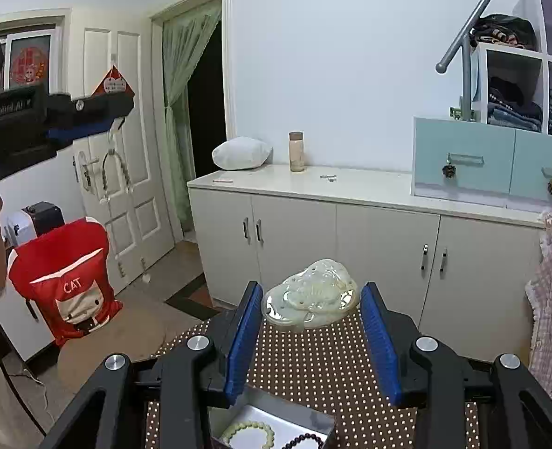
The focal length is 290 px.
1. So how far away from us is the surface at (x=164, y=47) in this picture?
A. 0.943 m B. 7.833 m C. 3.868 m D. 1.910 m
D. 1.910 m
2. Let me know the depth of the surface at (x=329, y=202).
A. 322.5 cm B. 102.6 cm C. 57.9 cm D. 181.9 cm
B. 102.6 cm
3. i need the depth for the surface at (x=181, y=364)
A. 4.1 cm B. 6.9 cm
B. 6.9 cm
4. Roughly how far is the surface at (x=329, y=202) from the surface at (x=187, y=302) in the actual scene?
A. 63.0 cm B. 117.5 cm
B. 117.5 cm
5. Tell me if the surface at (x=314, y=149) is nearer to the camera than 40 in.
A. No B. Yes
A. No
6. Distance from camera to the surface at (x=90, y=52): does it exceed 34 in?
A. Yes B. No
A. Yes
